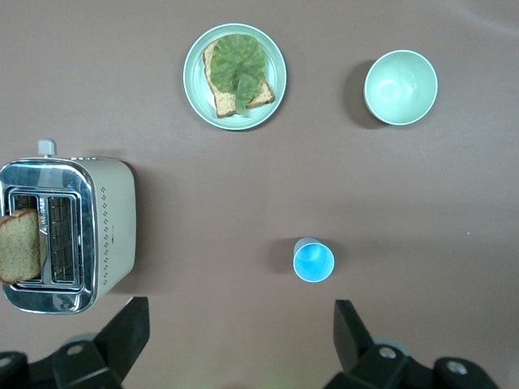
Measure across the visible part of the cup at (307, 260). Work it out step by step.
True size ≈ 8.1 cm
Edges: (293, 260), (334, 260)
Size in pixels = 334 - 293 = 41 px
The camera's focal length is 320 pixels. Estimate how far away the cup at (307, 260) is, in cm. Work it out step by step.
Distance = focal length * true size / size in pixels = 320 * 8.1 / 41 = 63.2 cm
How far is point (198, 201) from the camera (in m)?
0.661
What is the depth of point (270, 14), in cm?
61.5
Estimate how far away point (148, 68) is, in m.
0.627
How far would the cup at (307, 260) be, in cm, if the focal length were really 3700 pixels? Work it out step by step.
Distance = focal length * true size / size in pixels = 3700 * 8.1 / 41 = 731.0 cm
